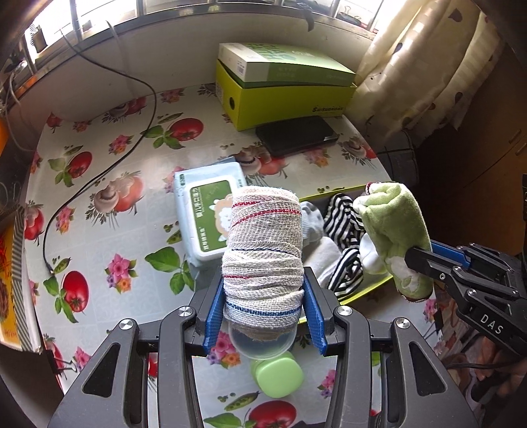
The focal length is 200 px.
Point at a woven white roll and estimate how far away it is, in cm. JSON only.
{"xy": [262, 268], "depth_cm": 9.4}
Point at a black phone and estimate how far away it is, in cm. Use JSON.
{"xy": [300, 134], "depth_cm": 36.3}
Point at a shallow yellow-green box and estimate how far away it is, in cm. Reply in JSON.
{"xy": [249, 107], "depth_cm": 31.1}
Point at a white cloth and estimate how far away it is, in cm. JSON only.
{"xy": [372, 263], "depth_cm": 24.8}
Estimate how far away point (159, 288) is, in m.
0.236
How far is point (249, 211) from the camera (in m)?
0.102
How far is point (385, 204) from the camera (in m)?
0.126
